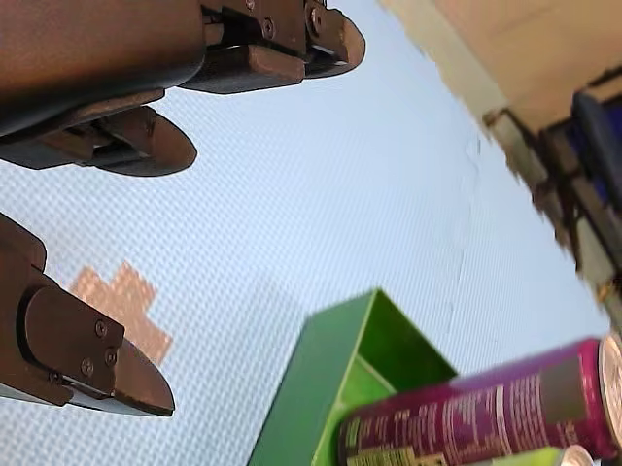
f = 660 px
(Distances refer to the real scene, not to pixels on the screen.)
range point (535, 42) to point (114, 260) = 2.21 m.
range point (537, 178) to point (568, 198) = 0.22 m.
range point (461, 311) to point (463, 96) = 1.69 m.
more remote of point (114, 260) and point (463, 96) = Point (463, 96).
